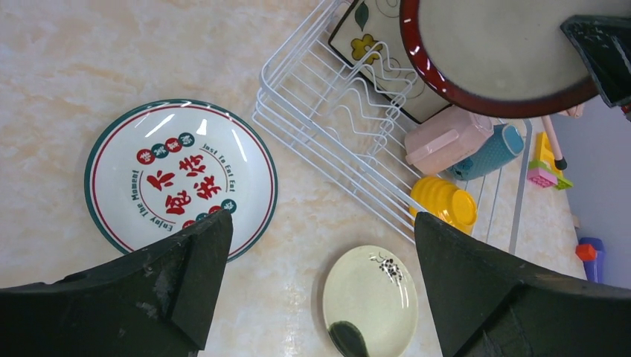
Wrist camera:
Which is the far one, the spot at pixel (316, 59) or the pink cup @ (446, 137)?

the spot at pixel (316, 59)

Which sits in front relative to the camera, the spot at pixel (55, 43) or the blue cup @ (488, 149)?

the spot at pixel (55, 43)

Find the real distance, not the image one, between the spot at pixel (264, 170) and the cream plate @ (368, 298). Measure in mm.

about 222mm

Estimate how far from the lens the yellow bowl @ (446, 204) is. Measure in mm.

about 463mm

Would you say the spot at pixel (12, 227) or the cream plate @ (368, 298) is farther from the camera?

the cream plate @ (368, 298)

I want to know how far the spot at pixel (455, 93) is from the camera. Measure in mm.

about 355mm

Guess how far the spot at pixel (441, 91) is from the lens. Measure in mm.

about 360mm

